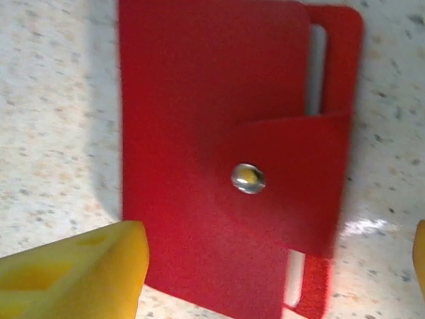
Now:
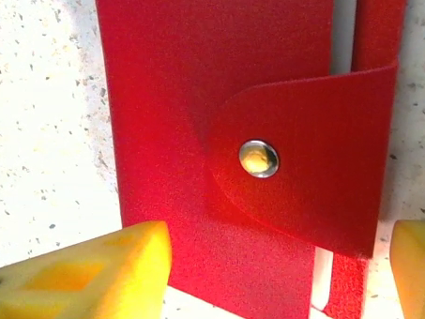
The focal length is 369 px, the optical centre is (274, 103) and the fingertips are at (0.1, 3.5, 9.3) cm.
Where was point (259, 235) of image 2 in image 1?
[244, 242]
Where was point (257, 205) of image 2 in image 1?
[245, 216]
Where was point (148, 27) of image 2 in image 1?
[162, 72]
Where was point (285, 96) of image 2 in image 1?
[270, 130]
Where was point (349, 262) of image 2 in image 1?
[316, 264]
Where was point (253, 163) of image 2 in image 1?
[244, 182]
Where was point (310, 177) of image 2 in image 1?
[287, 193]
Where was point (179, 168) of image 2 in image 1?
[179, 184]
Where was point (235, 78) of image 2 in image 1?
[232, 115]
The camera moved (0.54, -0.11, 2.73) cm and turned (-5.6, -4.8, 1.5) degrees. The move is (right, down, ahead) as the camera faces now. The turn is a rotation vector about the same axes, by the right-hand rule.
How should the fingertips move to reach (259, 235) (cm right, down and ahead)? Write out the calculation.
Same point in image 1: (244, 242)
Lens distortion: small
With the camera's turn undone = (244, 242) rotated by (5.6, 4.8, -1.5) degrees = (279, 202)
Disparity in y = 202 - 235 = -33 px
Pixels from centre = 202 - 103 = 99 px
Depth = (focal length * move down - pixels from centre * move ahead) / disparity = (369 * (-0.11) - 99 * 2.73) / (-33) = (-40.59 - 270.27) / (-33) = -310.86 / (-33) = 9.4 cm
Right of the camera = (x - centre x) * depth / focal length = (259 - 274) * 9.4 / 369 = -0.4 cm
Down from the camera = (y - centre y) * depth / focal length = (235 - 103) * 9.4 / 369 = 3.4 cm
From the fingertips = (right, down, depth) - fingertips = (-0.4, 3.4, 9.4) - (0.1, 3.5, 9.3) = (-0.5, -0.1, 0.1) cm
Between the fingers? yes
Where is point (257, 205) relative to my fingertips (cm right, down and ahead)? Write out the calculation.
Same point in image 1: (245, 216)
Lens distortion: small
With the camera's turn undone = (245, 216) rotated by (5.6, 4.8, -1.5) degrees = (279, 178)
Disparity in y = 178 - 205 = -27 px
Pixels from centre = 178 - 103 = 75 px
Depth = (focal length * move down - pixels from centre * move ahead) / disparity = (369 * (-0.11) - 75 * 2.73) / (-27) = (-40.59 - 204.75) / (-27) = -245.34 / (-27) = 9.1 cm
Right of the camera = (x - centre x) * depth / focal length = (257 - 274) * 9.1 / 369 = -0.4 cm
Down from the camera = (y - centre y) * depth / focal length = (205 - 103) * 9.1 / 369 = 2.5 cm
From the fingertips = (right, down, depth) - fingertips = (-0.4, 2.5, 9.1) - (0.1, 3.5, 9.3) = (-0.5, -1.0, -0.2) cm
Between the fingers? yes
